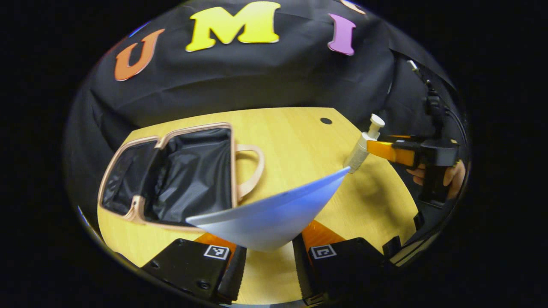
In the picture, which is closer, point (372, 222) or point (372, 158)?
point (372, 222)

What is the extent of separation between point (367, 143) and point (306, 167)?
0.560ft

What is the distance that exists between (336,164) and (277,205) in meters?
0.354

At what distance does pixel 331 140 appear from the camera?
0.439m

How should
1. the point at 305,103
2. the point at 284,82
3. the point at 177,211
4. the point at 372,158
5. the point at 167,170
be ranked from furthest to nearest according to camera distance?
the point at 305,103, the point at 284,82, the point at 372,158, the point at 167,170, the point at 177,211

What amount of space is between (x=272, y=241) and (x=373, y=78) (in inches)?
33.03

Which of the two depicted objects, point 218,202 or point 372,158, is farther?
point 372,158

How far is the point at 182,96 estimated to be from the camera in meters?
0.417

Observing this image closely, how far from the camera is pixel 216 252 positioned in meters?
0.061

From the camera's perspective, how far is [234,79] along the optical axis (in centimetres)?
42.5

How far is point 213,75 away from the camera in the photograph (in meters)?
0.391

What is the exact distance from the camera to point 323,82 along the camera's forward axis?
489 mm

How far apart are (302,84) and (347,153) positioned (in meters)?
0.364

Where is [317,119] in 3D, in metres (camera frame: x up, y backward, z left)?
(0.170, -0.529, -0.185)

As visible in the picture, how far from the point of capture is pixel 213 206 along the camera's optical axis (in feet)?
0.823

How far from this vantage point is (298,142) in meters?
0.422

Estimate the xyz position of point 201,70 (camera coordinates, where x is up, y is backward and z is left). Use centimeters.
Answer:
(35.9, -36.0, 26.4)

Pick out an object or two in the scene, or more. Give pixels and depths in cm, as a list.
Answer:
- pale blue tube (274, 218): 6.8 cm
- table (299, 141): 42.5 cm
- suitcase (180, 175): 29.1 cm
